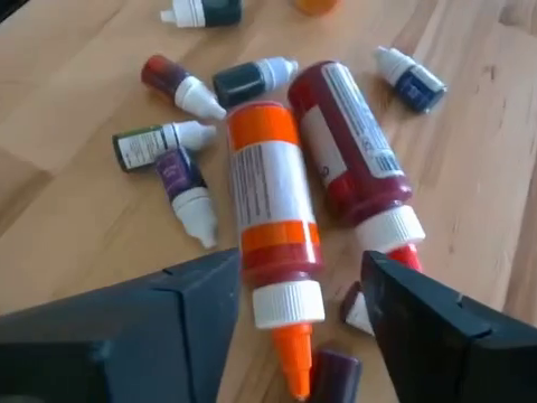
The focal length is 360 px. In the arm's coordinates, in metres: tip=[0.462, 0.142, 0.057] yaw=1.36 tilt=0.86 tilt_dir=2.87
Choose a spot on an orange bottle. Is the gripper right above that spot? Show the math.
Orange bottle: at (267, 213)
Spot straight below the gripper: (294, 289)
Gap right in the picture ≈ -0.010 m
Gap up in the picture ≈ 0.029 m
Picture right, in the arm's axes = (cos(yaw), sin(yaw)) = (cos(1.36), sin(1.36)) = (0.209, 0.978)
Picture up, in the arm's axes = (-sin(yaw), cos(yaw)) = (-0.978, 0.209)
Move = gap right × picture right + gap up × picture up = -0.010 × (0.209, 0.978) + 0.029 × (-0.978, 0.209) = (-0.030, -0.004) m
Goal = tip + move = (0.462, 0.142) + (-0.030, -0.004) = (0.432, 0.138) m
Length of the move = √((-0.030)² + (-0.004)²) = 0.030 m
Lined up (within 0.02 m)? 0.030 ≥ 0.02, so no
